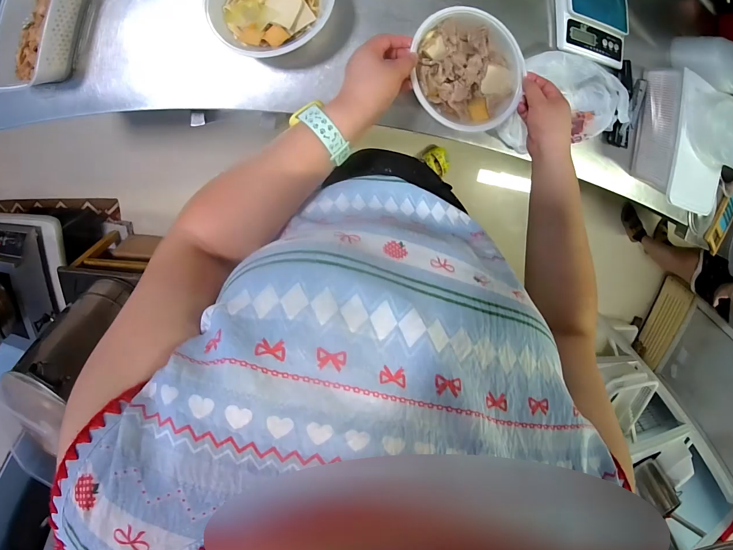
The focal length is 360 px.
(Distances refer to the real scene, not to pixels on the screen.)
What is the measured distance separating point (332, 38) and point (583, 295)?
18.33 inches

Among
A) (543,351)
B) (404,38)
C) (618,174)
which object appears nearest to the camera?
(543,351)

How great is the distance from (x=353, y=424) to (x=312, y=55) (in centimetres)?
46.9

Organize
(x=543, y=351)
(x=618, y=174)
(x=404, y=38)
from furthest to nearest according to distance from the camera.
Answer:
1. (x=618, y=174)
2. (x=404, y=38)
3. (x=543, y=351)

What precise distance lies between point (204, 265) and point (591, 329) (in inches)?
16.17

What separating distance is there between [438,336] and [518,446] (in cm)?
8.9

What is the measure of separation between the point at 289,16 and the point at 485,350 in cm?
43.4

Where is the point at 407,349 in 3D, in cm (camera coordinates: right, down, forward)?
(2.5, 4.5, 21.0)

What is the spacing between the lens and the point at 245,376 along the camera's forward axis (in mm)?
174

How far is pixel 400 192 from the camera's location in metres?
0.393

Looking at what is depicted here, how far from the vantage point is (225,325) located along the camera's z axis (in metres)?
0.193

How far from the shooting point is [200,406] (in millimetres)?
157

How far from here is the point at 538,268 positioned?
1.263ft

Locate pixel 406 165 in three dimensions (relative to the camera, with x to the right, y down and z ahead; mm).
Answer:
(55, -147, 462)

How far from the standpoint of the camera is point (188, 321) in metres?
0.224

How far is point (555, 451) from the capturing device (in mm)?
186

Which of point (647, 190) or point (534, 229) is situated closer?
point (534, 229)

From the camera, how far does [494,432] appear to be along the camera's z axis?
189 millimetres

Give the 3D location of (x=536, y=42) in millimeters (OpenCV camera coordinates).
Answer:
(269, -362, 420)

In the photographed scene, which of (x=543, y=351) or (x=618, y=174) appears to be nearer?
(x=543, y=351)

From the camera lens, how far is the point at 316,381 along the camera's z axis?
0.188 meters

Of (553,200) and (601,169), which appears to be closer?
(553,200)

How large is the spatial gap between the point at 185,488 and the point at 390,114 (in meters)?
0.505
